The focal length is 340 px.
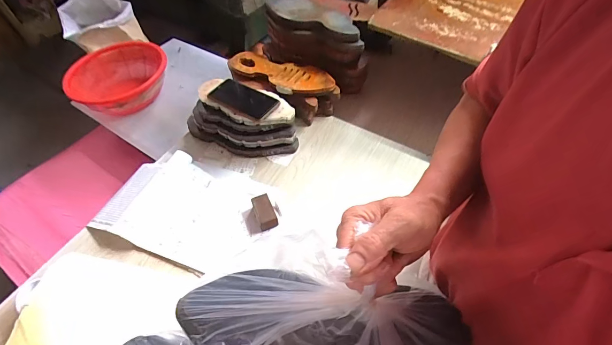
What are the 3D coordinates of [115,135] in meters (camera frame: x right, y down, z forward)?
(-0.811, -0.158, 1.443)

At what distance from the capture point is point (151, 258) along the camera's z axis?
2.225 ft

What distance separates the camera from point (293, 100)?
823 millimetres

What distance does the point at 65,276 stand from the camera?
2.060ft

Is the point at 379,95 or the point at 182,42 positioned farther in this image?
the point at 182,42

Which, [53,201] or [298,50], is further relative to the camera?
[53,201]

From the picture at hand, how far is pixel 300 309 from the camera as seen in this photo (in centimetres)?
33.0

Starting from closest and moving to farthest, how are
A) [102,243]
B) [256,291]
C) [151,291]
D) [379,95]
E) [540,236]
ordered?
1. [540,236]
2. [256,291]
3. [151,291]
4. [102,243]
5. [379,95]

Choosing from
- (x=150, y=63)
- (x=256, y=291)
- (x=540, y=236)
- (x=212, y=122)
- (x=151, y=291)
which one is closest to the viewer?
(x=540, y=236)

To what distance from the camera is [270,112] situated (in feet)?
2.385

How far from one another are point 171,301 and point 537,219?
1.962 feet

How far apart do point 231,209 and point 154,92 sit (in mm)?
872

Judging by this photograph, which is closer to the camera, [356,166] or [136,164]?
[356,166]

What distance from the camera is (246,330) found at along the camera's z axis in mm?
344

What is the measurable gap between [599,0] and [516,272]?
183mm

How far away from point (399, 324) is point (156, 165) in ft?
2.224

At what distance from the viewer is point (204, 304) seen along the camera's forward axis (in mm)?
364

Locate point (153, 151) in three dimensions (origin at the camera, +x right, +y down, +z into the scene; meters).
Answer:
(-0.570, -0.079, 1.266)

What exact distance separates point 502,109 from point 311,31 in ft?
2.033

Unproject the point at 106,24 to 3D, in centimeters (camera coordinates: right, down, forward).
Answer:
(-94.5, -69.9, 160.9)

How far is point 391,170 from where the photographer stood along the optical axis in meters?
0.769

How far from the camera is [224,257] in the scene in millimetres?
669

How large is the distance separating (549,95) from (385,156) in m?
0.550
